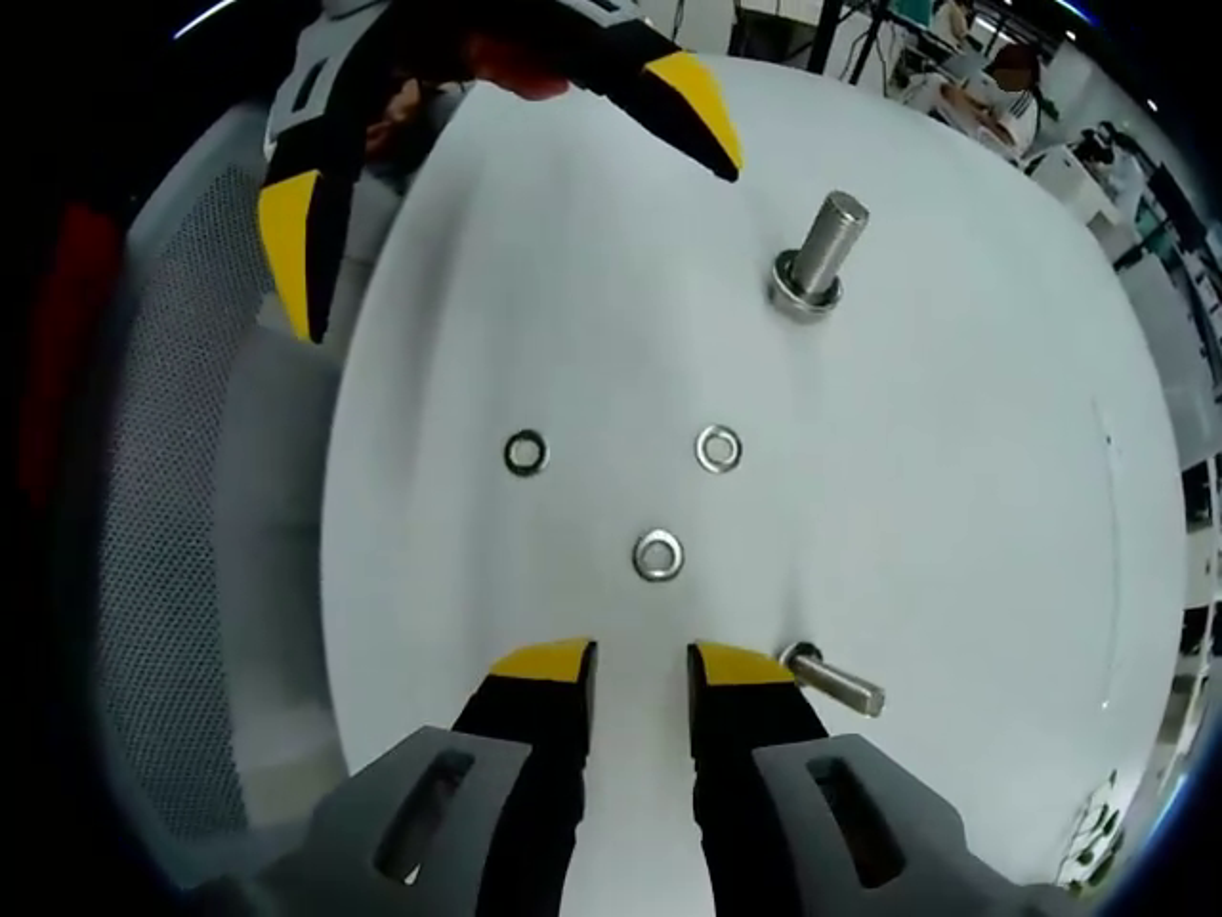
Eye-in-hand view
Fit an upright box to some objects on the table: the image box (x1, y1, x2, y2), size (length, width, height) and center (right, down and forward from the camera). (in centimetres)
- silver metal bolt: [771, 191, 869, 321]; [3.3, 2.8, 6.6]; [8.7, -8.3, 14.5] cm

